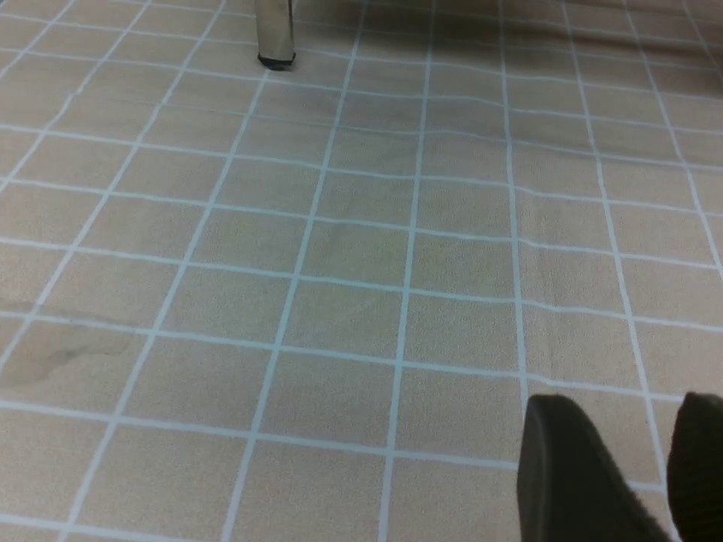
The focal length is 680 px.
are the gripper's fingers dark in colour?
yes, the gripper fingers are black or dark grey.

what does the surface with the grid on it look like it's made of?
it looks like fabric, maybe a tablecloth or sheet.

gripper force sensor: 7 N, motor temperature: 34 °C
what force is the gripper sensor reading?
the gripper force sensor reads 7 N.

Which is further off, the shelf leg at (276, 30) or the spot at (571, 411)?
The shelf leg at (276, 30).

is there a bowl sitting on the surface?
no, there's no bowl in view.

